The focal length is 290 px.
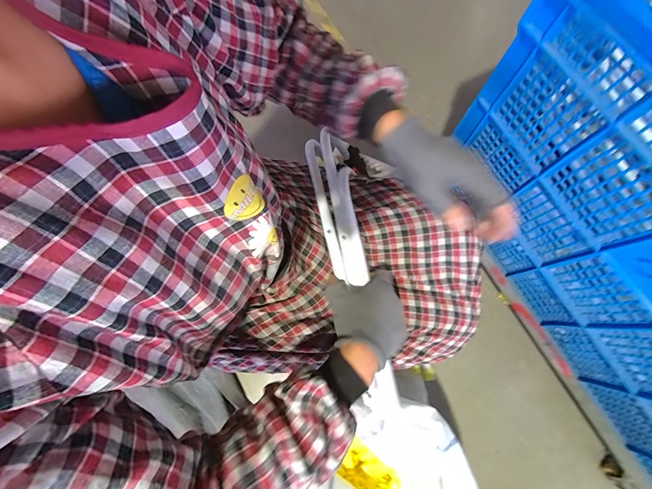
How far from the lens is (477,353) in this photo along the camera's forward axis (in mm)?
826

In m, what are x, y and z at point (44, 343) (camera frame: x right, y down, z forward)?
(-0.131, 0.046, 0.133)

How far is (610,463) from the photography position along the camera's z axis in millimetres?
698

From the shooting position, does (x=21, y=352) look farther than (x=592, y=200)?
No

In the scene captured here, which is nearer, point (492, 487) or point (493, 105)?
point (493, 105)

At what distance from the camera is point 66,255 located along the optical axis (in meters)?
0.131

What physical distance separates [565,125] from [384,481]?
0.767 metres

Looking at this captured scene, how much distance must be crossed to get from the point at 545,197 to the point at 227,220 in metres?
0.587

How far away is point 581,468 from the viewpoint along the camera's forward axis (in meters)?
0.719

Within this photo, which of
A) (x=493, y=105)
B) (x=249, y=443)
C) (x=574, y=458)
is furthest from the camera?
(x=574, y=458)

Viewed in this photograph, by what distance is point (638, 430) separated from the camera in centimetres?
60.8

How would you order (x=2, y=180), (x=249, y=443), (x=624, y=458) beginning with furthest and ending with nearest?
(x=624, y=458), (x=249, y=443), (x=2, y=180)

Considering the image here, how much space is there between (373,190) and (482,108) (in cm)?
33.7

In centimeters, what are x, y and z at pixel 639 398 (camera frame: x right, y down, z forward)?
(61.4, 30.1, 55.8)

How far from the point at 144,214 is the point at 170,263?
0.034m

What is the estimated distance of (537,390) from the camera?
2.507ft

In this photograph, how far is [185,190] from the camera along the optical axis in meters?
0.182

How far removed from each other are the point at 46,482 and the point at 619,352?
2.734ft

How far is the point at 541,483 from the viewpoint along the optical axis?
28.01 inches

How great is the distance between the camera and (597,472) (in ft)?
2.349

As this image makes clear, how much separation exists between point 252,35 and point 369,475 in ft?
2.663

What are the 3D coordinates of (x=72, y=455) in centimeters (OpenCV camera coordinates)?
(-13.4, 11.1, 15.1)

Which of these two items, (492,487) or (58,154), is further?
(492,487)
